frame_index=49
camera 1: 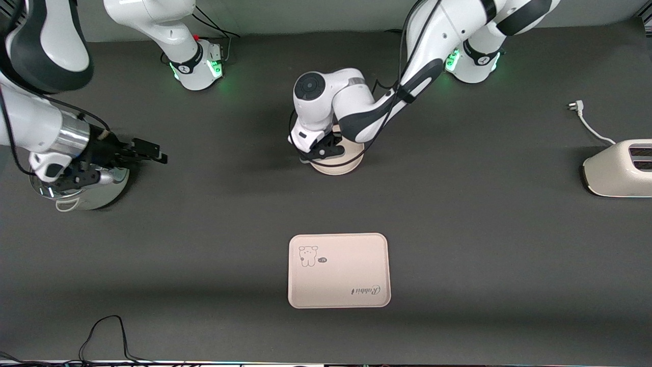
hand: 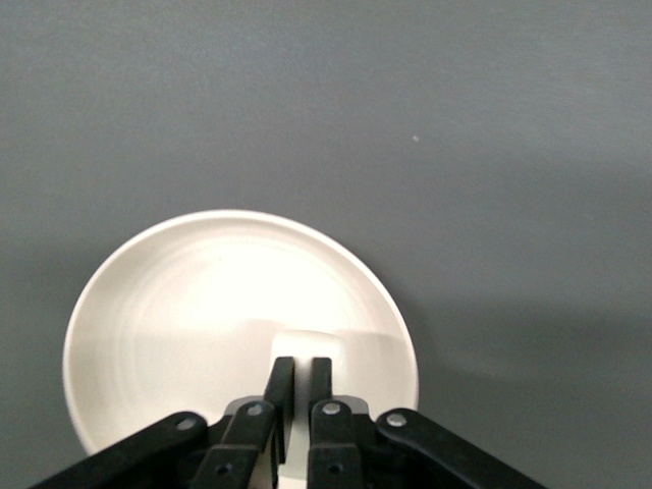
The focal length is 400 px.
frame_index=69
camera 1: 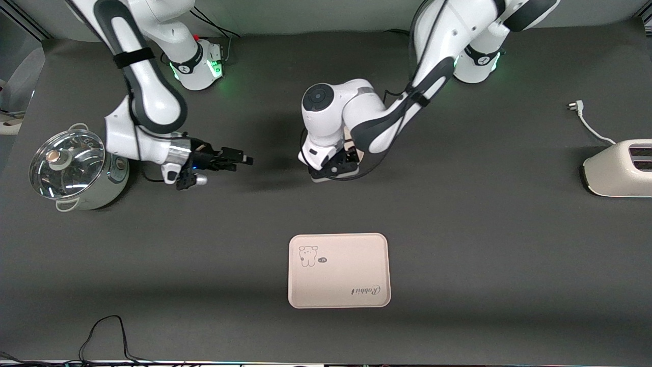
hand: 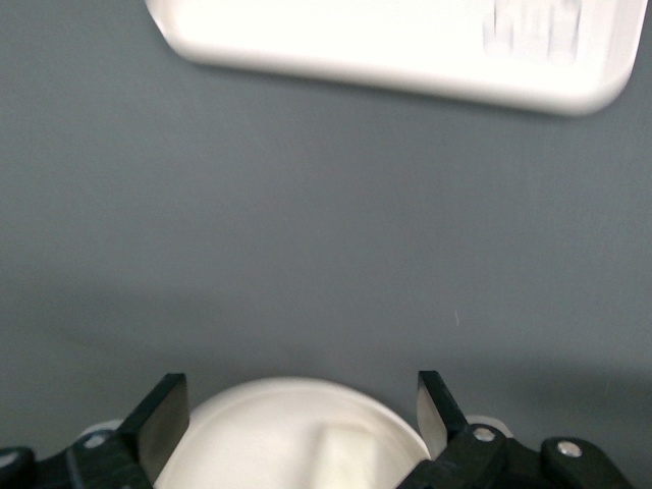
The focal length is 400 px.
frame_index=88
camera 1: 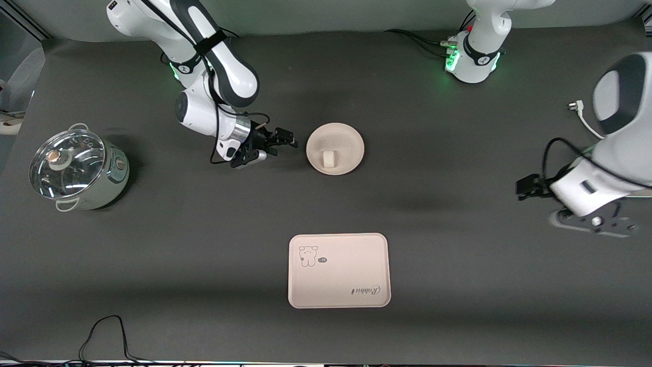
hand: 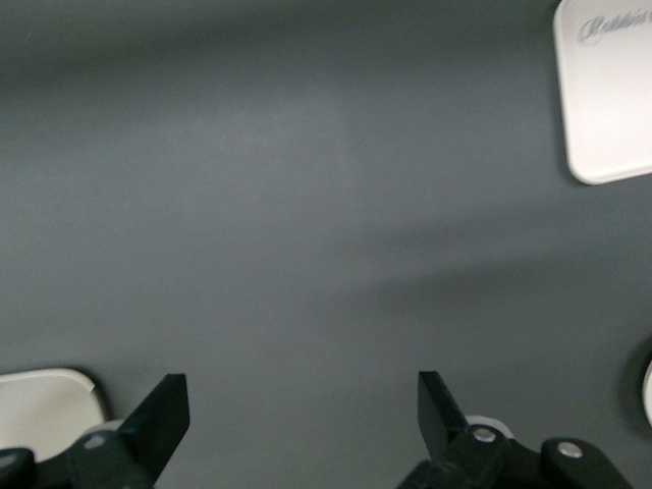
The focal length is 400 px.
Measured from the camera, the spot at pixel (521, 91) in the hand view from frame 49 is 20.9 centimeters away.
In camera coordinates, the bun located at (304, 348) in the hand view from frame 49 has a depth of 17.0 centimeters.
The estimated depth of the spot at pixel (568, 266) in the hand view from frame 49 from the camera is 22.4 centimeters.
